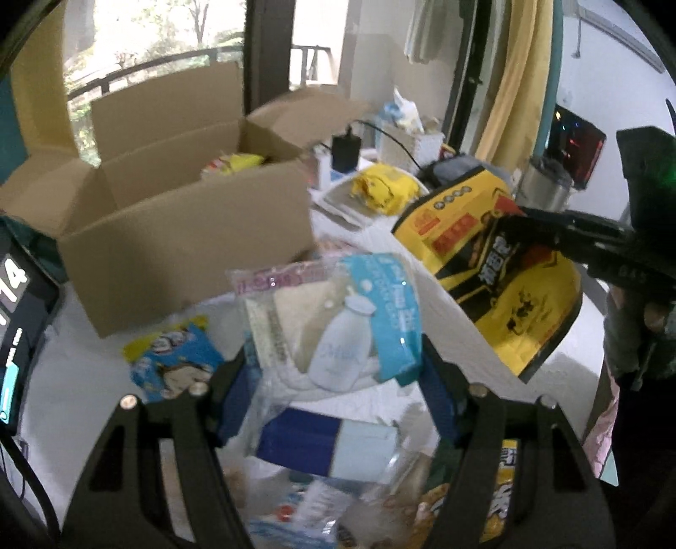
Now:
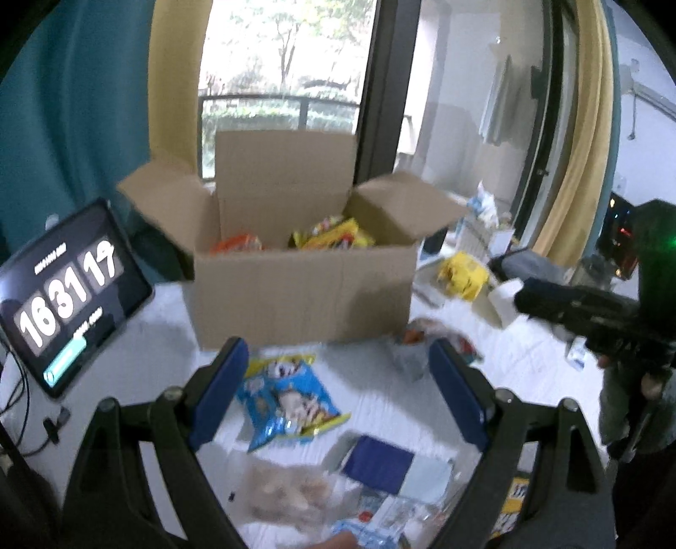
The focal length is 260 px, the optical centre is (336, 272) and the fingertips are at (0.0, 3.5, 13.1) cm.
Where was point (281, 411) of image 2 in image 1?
[168, 392]
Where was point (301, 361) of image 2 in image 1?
[192, 326]
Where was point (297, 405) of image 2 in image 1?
[188, 381]
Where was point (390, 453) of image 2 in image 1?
[308, 424]
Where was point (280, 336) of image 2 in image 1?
[172, 301]
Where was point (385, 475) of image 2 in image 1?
[309, 453]
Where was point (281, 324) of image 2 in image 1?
[169, 286]
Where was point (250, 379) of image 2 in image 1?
[138, 359]
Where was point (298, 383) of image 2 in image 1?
[189, 354]
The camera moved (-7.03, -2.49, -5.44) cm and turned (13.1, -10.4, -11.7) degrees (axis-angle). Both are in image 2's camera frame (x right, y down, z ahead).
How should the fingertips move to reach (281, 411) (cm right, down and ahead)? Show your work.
Match in image 1: (168, 392)
Lens distortion: too large to triangulate
Depth ≈ 20.5 cm
Right of the camera ≈ -4.9 cm
Down from the camera ≈ 12.5 cm
Offset = (right, down, depth) − fingertips = (-4.9, 12.5, 20.5) − (0.0, 3.5, 13.1) = (-4.9, 9.0, 7.4) cm
Between the fingers? no
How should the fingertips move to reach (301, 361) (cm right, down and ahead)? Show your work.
Match in image 1: (192, 326)
Lens distortion: too large to triangulate
Depth ≈ 27.3 cm
Right of the camera ≈ -3.8 cm
Down from the camera ≈ 9.8 cm
Offset = (right, down, depth) − fingertips = (-3.8, 9.8, 27.3) − (0.0, 3.5, 13.1) = (-3.8, 6.3, 14.2) cm
Between the fingers? no
